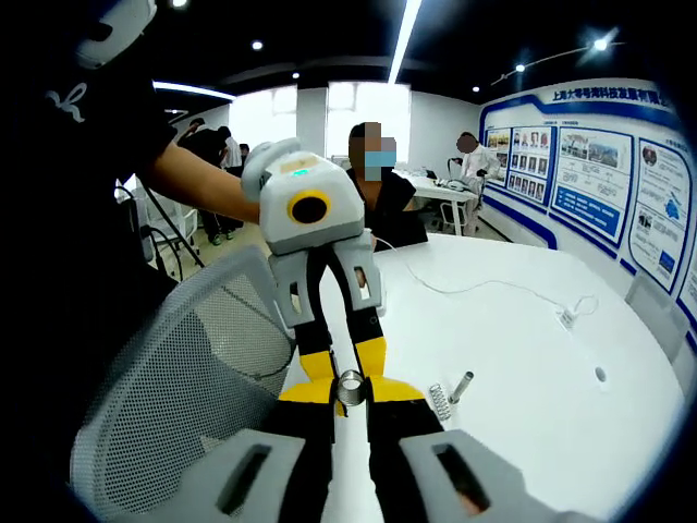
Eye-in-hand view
Of pixel (417, 120) and the loose spring @ (438, 399), the shallower in depth is the loose spring @ (438, 399).
The z-distance from the camera to pixel (453, 379) is 0.28 m.
Of the pair pixel (471, 167) and pixel (338, 429), the one farther out is pixel (471, 167).
In this image, the depth of pixel (447, 199) is roughly 2.21 m.
Between pixel (260, 135) and pixel (521, 134), the more distant from the lens is pixel (260, 135).
In the real scene, the loose spring @ (438, 399) and pixel (521, 134) are separated by 3.84 m, point to point.
The real-world distance between pixel (338, 429) and pixel (453, 379) is approximately 0.18 m.
